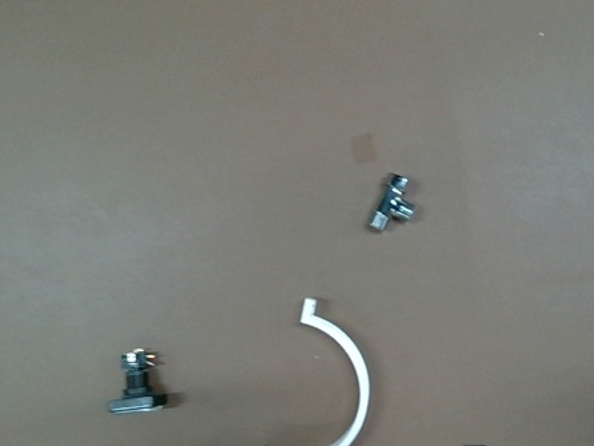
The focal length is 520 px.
Not the pixel distance, the real one: how far is point (593,0) from point (319,238)? Answer: The 3D distance between point (593,0) and point (319,238) comes to 14.4 in.
distance camera point (319,238) Answer: The range from the camera to point (319,238) is 21.4 in.
What's the camera's distance to point (278,291)? Answer: The scene depth at point (278,291) is 21.5 in.
